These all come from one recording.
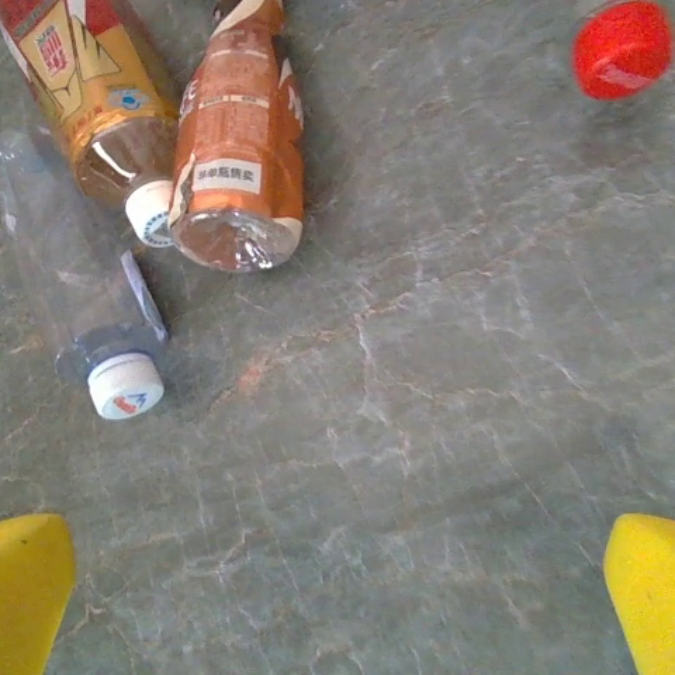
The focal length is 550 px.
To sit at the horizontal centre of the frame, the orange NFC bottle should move right.
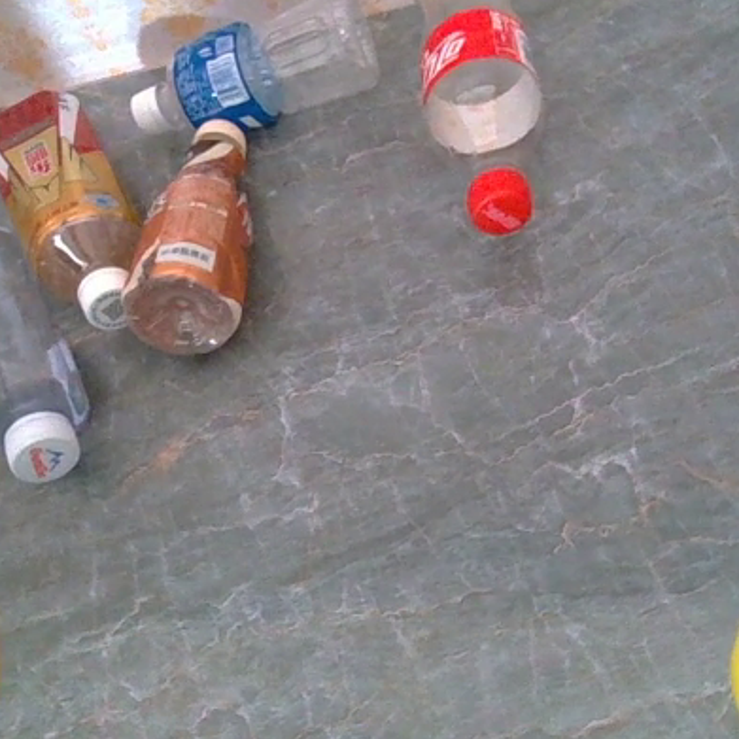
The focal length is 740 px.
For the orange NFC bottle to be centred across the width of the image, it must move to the right.
